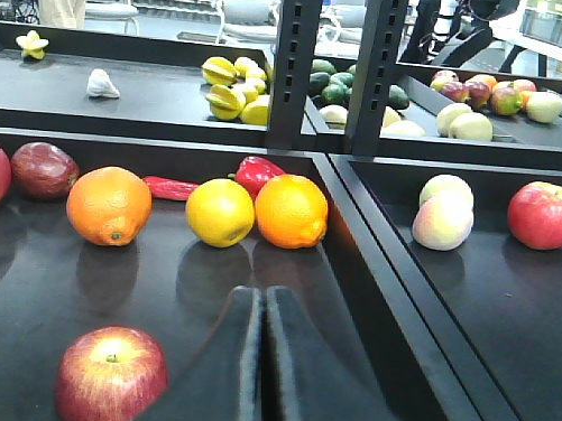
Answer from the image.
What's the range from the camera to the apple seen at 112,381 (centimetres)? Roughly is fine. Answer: 38
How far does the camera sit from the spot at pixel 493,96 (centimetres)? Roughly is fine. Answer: 149
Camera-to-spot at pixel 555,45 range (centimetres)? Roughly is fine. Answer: 261
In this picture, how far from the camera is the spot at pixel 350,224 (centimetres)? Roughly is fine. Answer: 65
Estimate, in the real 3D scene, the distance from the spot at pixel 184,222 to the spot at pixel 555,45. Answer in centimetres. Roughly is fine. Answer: 247
